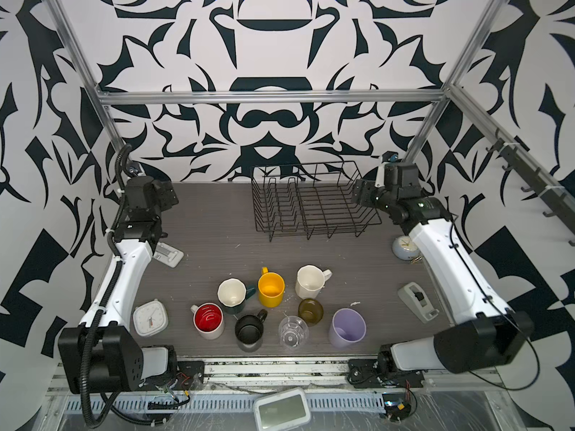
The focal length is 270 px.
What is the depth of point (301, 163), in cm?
120.3
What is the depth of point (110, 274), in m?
0.479
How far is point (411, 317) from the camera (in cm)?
87.1
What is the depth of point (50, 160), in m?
0.758
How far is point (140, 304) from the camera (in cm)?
83.8
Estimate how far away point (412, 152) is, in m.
1.124
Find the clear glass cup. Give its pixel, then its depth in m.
(294, 330), 0.830 m
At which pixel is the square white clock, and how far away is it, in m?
(156, 319), 0.825 m
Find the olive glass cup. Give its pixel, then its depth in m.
(311, 311), 0.859 m
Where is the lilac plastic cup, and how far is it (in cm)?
(345, 330), 82.9 cm
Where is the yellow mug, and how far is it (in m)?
(271, 287), 0.902 m
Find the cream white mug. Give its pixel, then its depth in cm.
(310, 279), 88.8 cm
